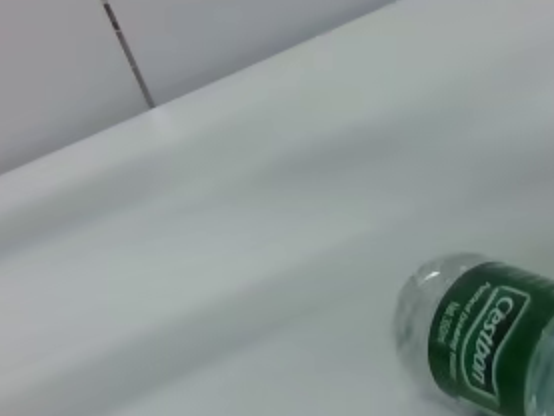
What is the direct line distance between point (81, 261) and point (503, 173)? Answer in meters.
0.262 meters
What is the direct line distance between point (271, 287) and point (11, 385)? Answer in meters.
0.146 meters
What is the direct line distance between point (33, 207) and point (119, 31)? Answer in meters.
0.155 meters
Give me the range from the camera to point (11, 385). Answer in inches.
25.6 inches
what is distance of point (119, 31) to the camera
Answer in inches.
36.0 inches
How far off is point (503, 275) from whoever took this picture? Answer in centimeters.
47.4 centimeters
